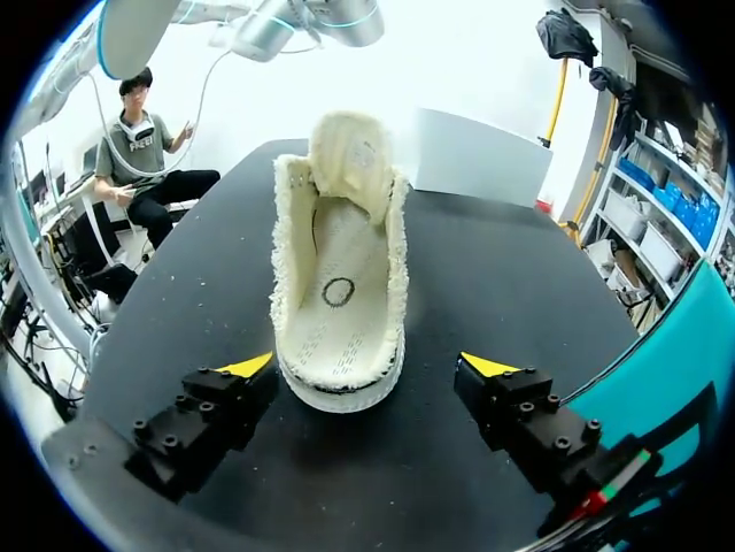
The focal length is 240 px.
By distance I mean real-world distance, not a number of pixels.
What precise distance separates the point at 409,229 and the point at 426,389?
0.191 m

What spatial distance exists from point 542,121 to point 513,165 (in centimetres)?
169.4

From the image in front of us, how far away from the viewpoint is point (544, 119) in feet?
3.970

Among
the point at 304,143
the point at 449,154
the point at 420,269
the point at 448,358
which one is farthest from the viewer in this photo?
the point at 304,143

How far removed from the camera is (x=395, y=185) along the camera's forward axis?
0.442 feet

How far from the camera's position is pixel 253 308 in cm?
17.2

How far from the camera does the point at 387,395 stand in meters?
0.136

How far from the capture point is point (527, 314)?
19.9 centimetres

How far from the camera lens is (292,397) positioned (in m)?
0.127

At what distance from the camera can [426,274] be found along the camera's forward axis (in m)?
0.226

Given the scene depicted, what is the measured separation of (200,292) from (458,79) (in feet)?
5.772

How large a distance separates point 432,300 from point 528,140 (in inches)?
14.81

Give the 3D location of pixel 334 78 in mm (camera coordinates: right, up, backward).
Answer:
(-217, 1203, -1123)

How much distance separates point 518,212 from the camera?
393 mm

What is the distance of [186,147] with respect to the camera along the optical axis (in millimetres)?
1235

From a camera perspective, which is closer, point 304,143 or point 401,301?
point 401,301

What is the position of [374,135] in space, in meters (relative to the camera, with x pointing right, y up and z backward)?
(0.004, 0.101, -0.156)

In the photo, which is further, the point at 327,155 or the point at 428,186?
the point at 428,186

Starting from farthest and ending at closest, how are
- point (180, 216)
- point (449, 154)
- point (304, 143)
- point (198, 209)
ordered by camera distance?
point (180, 216) > point (304, 143) > point (449, 154) > point (198, 209)

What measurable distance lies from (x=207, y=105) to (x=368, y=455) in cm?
192.7

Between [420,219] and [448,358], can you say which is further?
[420,219]

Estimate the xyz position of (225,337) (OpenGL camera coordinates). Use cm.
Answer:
(-10.5, -4.6, -14.9)

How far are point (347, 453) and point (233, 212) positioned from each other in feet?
0.995
